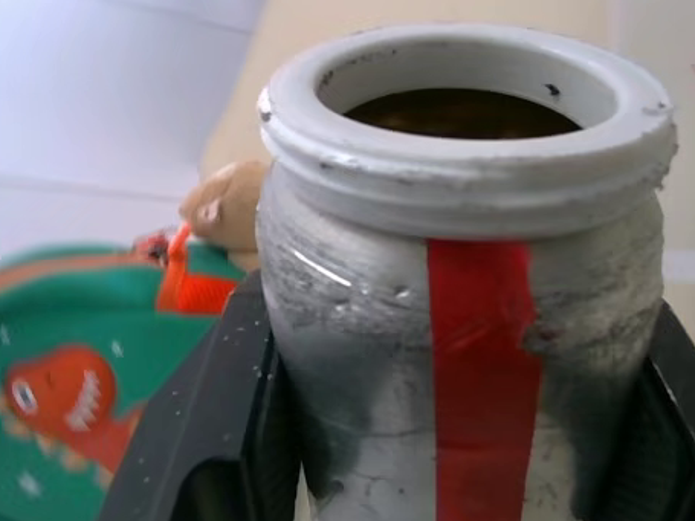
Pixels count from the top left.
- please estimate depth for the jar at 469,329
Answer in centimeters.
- About 5.5 cm.
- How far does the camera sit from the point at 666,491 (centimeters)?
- About 6.0 cm.
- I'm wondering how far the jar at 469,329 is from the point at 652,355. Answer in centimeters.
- About 2.6 cm.
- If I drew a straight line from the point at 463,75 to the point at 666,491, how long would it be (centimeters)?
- About 5.0 cm.
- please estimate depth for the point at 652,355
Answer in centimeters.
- About 6.6 cm.
